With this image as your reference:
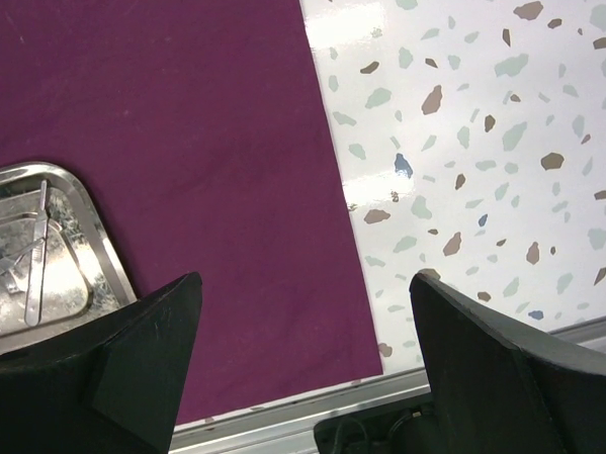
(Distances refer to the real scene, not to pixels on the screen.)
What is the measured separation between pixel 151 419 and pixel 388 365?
0.994 ft

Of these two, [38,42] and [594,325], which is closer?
[38,42]

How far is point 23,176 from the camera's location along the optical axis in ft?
0.950

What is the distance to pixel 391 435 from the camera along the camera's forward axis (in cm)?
36.6

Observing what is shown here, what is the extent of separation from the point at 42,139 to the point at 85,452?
0.278 metres

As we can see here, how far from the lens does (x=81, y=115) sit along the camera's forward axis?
0.282 m

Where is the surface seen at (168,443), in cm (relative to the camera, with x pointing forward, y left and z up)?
(11.4, 3.9, -6.3)

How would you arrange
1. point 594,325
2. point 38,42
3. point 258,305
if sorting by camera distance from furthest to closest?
1. point 594,325
2. point 258,305
3. point 38,42

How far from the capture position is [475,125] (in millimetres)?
304

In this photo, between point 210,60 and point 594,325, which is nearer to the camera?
point 210,60

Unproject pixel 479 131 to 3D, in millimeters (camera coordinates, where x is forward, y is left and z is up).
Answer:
(306, -136, 74)

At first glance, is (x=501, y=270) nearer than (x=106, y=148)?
No

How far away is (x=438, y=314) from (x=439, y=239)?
228mm

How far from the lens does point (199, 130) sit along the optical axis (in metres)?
0.291

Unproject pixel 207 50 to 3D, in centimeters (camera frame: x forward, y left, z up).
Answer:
(27.5, 6.5, 12.1)

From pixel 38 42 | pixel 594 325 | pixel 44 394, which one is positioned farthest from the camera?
pixel 594 325

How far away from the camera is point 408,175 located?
1.028 feet

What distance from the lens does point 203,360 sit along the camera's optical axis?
1.145 feet

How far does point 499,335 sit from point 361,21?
255 mm

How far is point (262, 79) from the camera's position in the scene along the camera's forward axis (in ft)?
0.930

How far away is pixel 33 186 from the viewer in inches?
11.55

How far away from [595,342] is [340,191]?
291 millimetres

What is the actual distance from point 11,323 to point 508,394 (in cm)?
37.7
